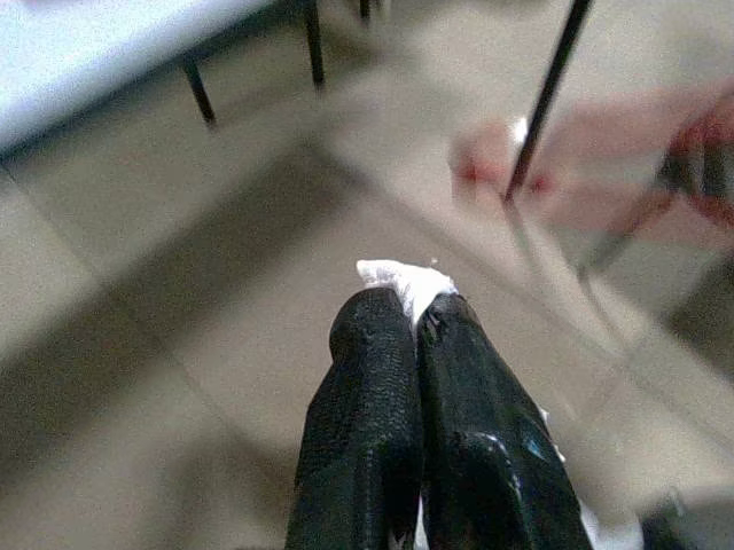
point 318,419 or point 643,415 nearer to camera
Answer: point 318,419
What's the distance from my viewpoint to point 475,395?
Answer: 6.4 cm
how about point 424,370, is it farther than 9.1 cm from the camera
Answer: no
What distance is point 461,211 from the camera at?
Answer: 103.9 cm
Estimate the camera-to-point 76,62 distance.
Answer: 17.2 cm
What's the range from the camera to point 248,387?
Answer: 85.9 cm
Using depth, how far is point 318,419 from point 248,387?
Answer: 84.4 cm
